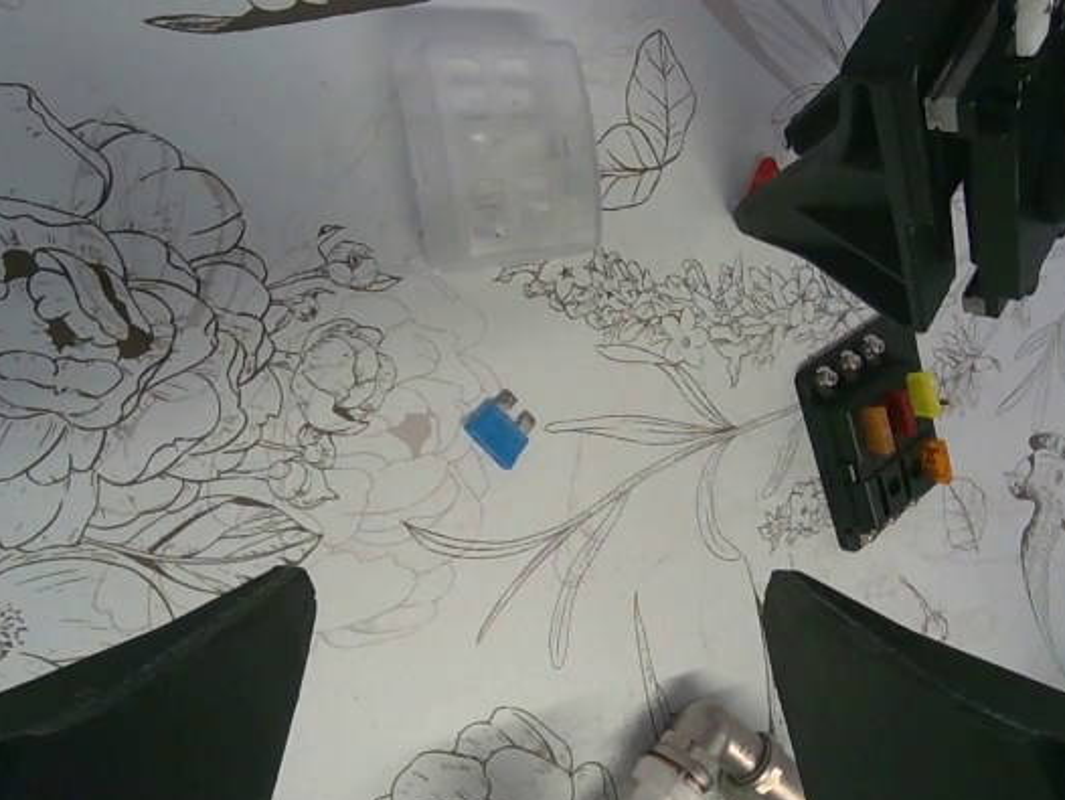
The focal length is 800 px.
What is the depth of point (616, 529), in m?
0.280
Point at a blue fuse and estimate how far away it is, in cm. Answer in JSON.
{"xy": [501, 434], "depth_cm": 24.8}
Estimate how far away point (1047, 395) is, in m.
0.411
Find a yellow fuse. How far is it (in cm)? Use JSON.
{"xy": [924, 395], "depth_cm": 31.4}
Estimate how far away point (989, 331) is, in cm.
37.7
